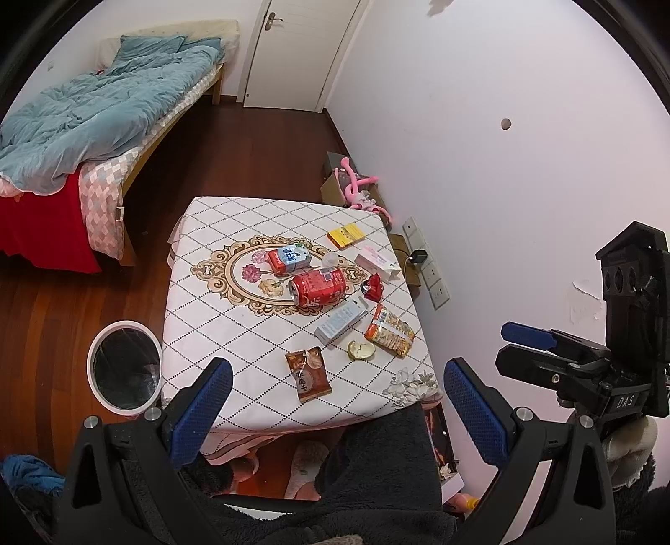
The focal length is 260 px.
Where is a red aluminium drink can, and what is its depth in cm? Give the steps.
Position in the image: (322, 286)
Opposite edges: (314, 269), (319, 305)
Size in the image = sqrt((319 - 314)^2 + (305 - 269)^2) = 36 px
Real size ≈ 7.2 cm
Distance from the camera = focal length * real size / size in the image = 260 * 7.2 / 36 = 52.0 cm
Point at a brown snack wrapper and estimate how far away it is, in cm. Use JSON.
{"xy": [305, 364], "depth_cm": 44.3}
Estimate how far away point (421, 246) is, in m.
1.063
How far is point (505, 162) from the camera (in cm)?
64.4
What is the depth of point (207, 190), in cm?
121.2
